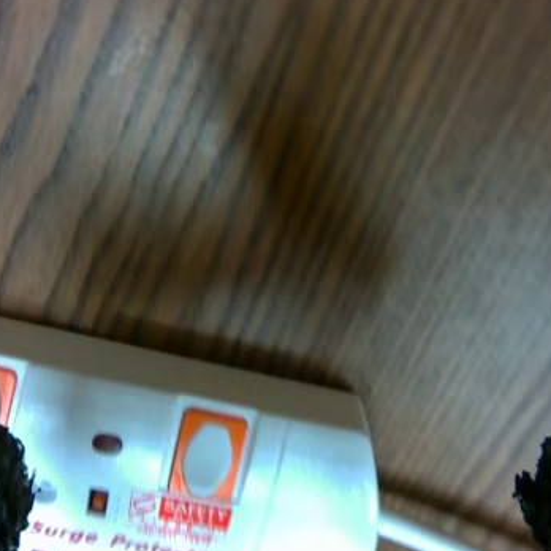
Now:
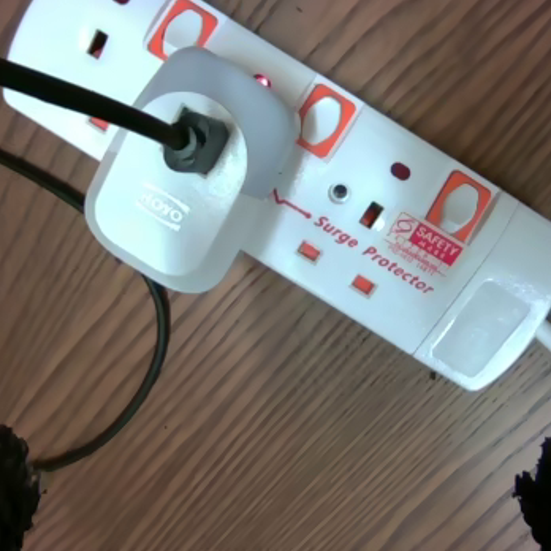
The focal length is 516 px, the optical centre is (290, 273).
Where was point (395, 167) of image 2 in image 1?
[97, 441]
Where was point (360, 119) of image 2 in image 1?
[26, 391]
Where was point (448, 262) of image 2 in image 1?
[222, 527]
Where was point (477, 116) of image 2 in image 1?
[210, 296]
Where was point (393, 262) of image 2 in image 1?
[153, 544]
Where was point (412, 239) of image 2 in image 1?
[162, 516]
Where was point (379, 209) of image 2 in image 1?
[104, 492]
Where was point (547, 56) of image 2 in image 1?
[269, 196]
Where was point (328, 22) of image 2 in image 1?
out of view
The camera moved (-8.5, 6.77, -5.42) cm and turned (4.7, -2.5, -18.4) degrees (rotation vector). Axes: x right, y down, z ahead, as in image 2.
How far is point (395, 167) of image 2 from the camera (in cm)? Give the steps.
Match in image 1: (97, 441)
Lens distortion: small
Without the rotation = (97, 441) rotated by (-4.7, 2.5, 18.4) degrees = (68, 418)
Parallax in x = 68 - 395 = -327 px
Pixels from centre = 68 - 290 = -222 px
Depth = (focal length * move right - pixels from centre * move ahead) / parallax = (516 * (-8.5) - (-222) * (-5.42)) / (-327) = (-4386 - 1203.24) / (-327) = -5589.24 / (-327) = 17.1 cm
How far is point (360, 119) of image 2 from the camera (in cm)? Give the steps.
Match in image 1: (26, 391)
Lens distortion: small
Without the rotation = (26, 391) rotated by (-4.7, 2.5, 18.4) degrees = (20, 346)
Parallax in x = 20 - 360 = -340 px
Pixels from centre = 20 - 290 = -270 px
Depth = (focal length * move right - pixels from centre * move ahead) / parallax = (516 * (-8.5) - (-270) * (-5.42)) / (-340) = (-4386 - 1463.4) / (-340) = -5849.4 / (-340) = 17.2 cm
